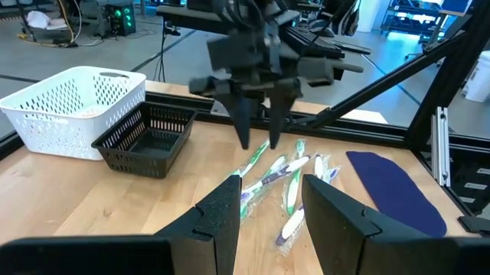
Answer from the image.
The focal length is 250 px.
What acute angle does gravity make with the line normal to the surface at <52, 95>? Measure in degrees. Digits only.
86
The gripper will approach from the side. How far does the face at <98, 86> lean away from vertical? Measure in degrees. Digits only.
7
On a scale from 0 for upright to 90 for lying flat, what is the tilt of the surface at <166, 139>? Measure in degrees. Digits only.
85
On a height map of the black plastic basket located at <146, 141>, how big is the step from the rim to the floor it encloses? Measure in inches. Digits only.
2.0
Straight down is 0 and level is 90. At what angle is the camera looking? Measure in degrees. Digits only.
56
